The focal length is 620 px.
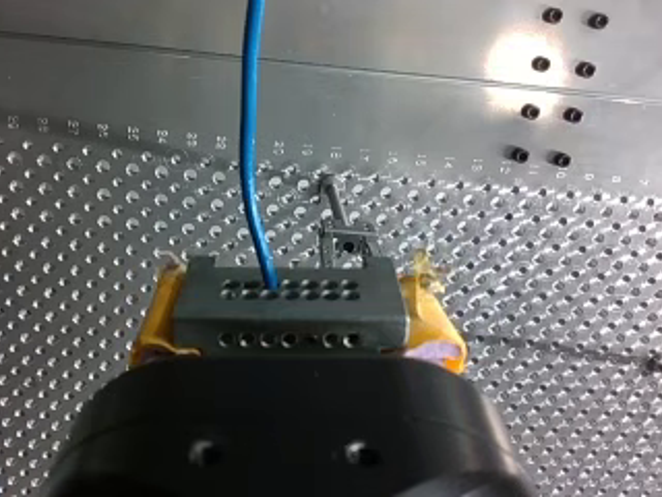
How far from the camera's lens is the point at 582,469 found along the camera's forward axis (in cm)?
55.2

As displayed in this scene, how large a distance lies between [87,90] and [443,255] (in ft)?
0.908

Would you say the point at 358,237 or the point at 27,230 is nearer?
the point at 358,237

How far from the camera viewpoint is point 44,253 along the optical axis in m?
0.442

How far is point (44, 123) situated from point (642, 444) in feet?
1.772

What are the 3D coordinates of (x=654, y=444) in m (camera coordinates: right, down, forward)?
(0.275, 0.167, 0.548)

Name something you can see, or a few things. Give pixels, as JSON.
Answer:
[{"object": "grey connector", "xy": [307, 301]}, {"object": "blue cable", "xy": [251, 133]}]

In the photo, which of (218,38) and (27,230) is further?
(27,230)

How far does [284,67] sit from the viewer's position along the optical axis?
1.344 ft

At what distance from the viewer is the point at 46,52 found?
0.393 m

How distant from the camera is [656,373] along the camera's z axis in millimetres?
522

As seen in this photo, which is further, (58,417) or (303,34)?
(58,417)

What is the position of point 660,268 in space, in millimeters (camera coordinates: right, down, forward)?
(247, 15, 487)

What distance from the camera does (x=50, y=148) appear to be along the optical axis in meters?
0.415

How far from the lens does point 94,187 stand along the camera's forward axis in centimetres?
42.7

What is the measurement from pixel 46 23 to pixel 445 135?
27.3 cm

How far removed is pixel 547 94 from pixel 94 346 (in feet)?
1.240

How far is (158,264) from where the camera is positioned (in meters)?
0.452
